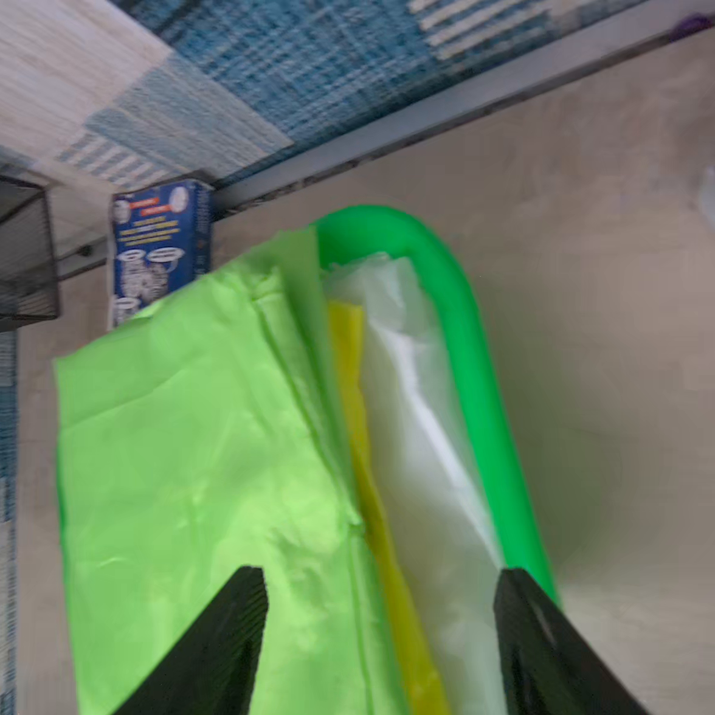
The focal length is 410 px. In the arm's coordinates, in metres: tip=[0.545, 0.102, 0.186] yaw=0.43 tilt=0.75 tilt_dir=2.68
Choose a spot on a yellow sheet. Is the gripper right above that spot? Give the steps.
Yellow sheet: at (421, 677)
Spot straight below the gripper: (479, 520)
Gap right in the image ≈ -0.025 m
Gap up in the image ≈ -0.061 m
Image right, in the arm's axes = (cos(yaw), sin(yaw)) = (cos(0.43), sin(0.43)) = (0.909, 0.417)
Image up, in the arm's axes = (-sin(yaw), cos(yaw)) = (-0.417, 0.909)
Move = gap right · image right + gap up · image up = -0.025 · (0.909, 0.417) + (-0.061) · (-0.417, 0.909) = (0.003, -0.066) m
New position = tip + move = (0.545, 0.102) + (0.003, -0.066) = (0.548, 0.036) m
Length of the move = √(0.003² + (-0.066)²) = 0.066 m
Lined up (within 0.02 m)? 0.066 ≥ 0.02, so no
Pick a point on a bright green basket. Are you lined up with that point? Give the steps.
Bright green basket: at (360, 231)
Spot straight below the gripper: (479, 520)
Gap right in the image ≈ -0.051 m
Gap up in the image ≈ 0.115 m
Image right, in the arm's axes = (cos(yaw), sin(yaw)) = (cos(0.43), sin(0.43)) = (0.909, 0.417)
Image up, in the arm's axes = (-sin(yaw), cos(yaw)) = (-0.417, 0.909)
Move = gap right · image right + gap up · image up = -0.051 · (0.909, 0.417) + 0.115 · (-0.417, 0.909) = (-0.094, 0.083) m
New position = tip + move = (0.545, 0.102) + (-0.094, 0.083) = (0.451, 0.185) m
Length of the move = √((-0.094)² + 0.083²) = 0.125 m
Lined up (within 0.02 m)? 0.125 ≥ 0.02, so no
